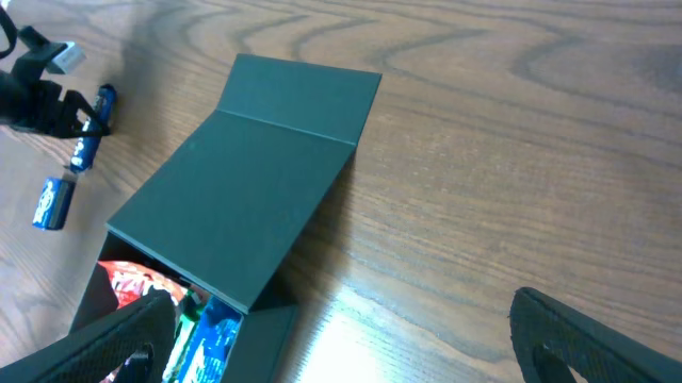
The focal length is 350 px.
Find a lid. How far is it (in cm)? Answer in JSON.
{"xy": [216, 214], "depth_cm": 33.1}
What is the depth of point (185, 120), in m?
0.455
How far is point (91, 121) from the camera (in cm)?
49.5
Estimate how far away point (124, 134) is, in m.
0.503
